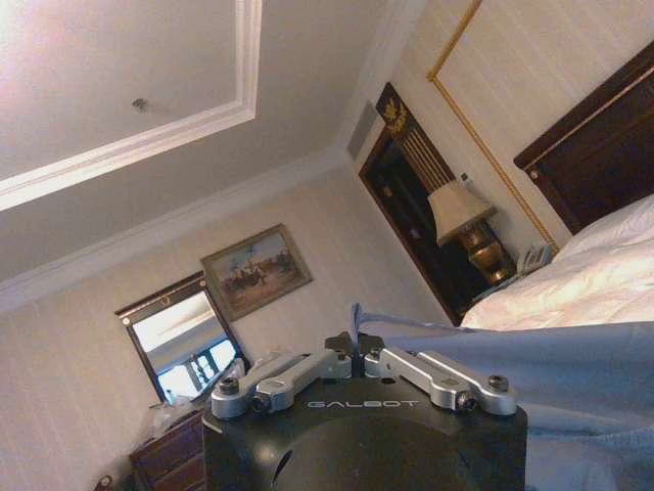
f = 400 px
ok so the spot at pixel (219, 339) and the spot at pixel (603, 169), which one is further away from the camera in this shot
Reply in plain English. Farther: the spot at pixel (219, 339)
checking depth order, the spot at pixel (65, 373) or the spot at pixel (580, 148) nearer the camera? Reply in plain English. Should be the spot at pixel (580, 148).
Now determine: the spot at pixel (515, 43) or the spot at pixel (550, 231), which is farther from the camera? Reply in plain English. The spot at pixel (550, 231), I'd say.
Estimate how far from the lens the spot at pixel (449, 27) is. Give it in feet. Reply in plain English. Somewhere near 7.8 ft.
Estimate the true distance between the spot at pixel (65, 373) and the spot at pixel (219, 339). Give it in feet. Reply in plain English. Around 3.8 ft.
